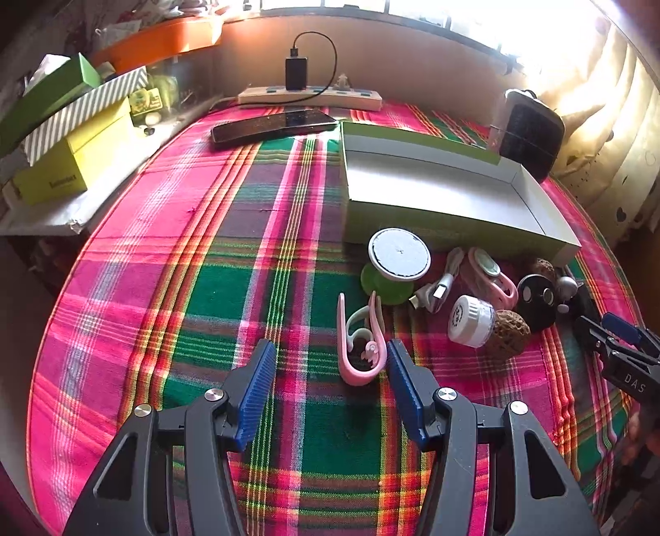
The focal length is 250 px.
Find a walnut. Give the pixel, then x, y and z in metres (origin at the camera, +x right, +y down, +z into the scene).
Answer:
(510,330), at (0.099, 0.028, 0.112)

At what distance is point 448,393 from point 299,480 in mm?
77

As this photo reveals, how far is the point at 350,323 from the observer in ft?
0.447

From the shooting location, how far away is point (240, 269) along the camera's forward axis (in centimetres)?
15.5

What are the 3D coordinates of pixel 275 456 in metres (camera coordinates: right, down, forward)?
(-0.025, 0.081, 0.095)

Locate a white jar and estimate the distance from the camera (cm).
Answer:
(470, 316), 11.6 cm

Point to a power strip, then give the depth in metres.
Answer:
[350, 101], 0.358 metres

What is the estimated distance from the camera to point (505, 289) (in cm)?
14.0

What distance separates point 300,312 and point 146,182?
238 millimetres

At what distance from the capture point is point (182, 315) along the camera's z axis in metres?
0.133

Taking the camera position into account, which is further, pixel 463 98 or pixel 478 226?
pixel 463 98

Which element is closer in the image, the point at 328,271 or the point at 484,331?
the point at 484,331

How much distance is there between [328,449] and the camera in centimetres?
9.9

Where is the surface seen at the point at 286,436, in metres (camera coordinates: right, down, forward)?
(-0.020, 0.073, 0.101)

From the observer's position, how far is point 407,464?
3.74 inches

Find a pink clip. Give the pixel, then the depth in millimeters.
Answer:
[359,344], 130 millimeters

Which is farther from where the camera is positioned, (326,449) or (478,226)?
(478,226)

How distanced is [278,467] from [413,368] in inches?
3.01

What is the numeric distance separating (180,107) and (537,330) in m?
0.632

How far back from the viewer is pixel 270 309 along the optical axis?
0.141 metres

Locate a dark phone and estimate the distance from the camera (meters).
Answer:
(272,126), 0.268 meters

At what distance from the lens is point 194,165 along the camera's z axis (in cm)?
22.8
